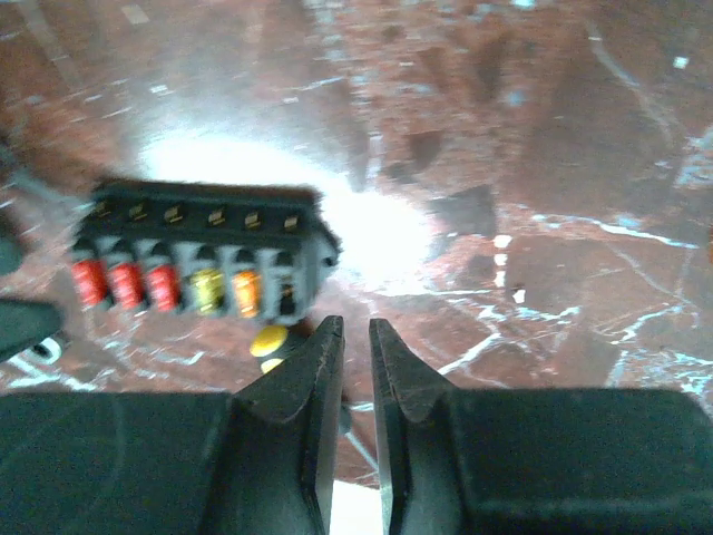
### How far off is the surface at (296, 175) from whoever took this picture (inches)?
7 in

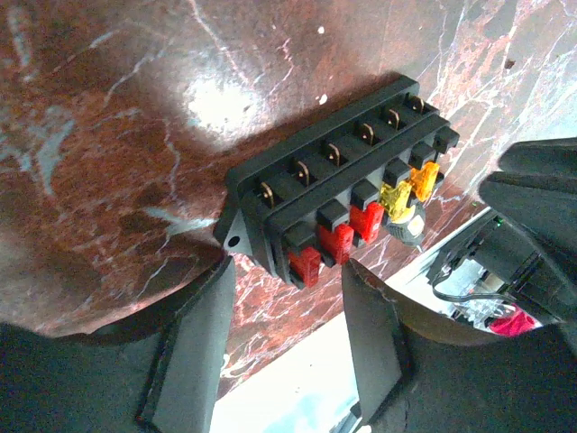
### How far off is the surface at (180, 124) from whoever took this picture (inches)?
4 in

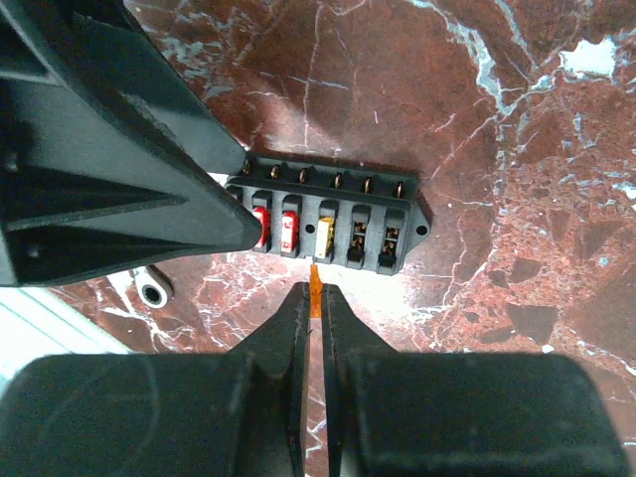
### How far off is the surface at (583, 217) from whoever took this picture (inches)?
7 in

